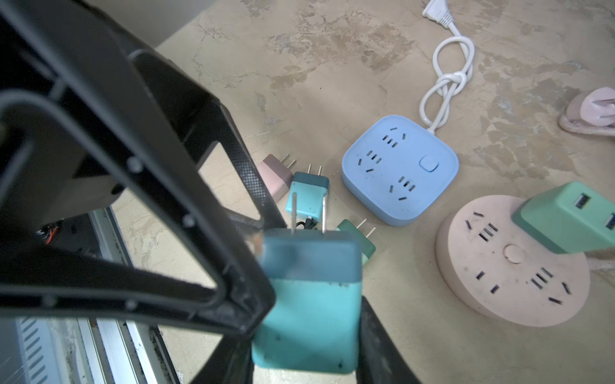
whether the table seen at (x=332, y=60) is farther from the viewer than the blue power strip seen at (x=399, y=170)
Yep.
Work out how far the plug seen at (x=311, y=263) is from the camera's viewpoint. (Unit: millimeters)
The plug seen at (x=311, y=263) sits about 77mm away.
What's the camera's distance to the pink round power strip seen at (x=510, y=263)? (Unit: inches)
Estimated at 7.1in.
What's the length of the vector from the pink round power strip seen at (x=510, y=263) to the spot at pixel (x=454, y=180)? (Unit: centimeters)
Just about 8.9cm.
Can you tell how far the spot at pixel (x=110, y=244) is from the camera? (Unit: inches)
I'd say 11.2in.
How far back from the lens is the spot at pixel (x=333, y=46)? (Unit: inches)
Somewhere near 13.6in.
